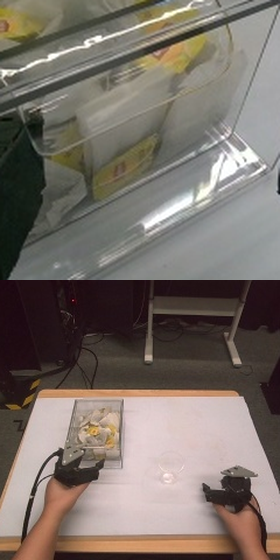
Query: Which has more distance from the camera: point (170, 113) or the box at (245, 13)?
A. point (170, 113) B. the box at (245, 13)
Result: A
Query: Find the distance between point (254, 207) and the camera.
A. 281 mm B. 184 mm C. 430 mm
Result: B
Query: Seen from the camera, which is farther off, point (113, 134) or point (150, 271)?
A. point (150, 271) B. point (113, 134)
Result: A
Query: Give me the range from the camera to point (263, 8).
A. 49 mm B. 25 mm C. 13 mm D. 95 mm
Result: D
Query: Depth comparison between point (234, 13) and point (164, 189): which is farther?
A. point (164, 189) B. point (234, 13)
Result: A
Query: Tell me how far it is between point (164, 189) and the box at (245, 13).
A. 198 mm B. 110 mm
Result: B
